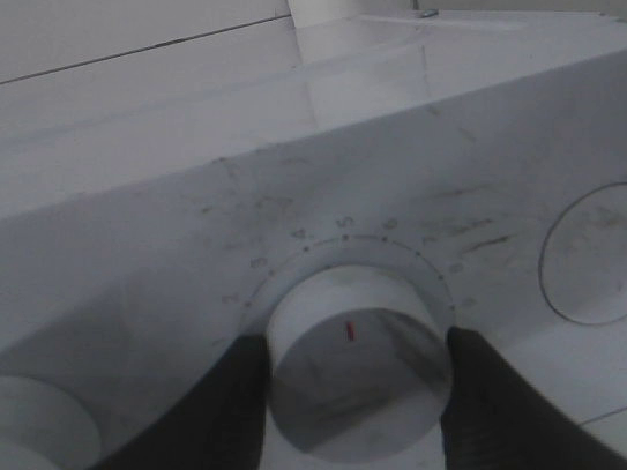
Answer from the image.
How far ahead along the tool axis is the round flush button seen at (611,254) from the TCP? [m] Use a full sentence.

Looking down the gripper's axis, the fingertips are behind the round flush button seen at (611,254) by 0.022 m.

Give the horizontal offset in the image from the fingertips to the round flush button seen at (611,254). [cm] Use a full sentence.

Laterally, the round flush button seen at (611,254) lies away from the gripper tips by 6.1 cm to the right.

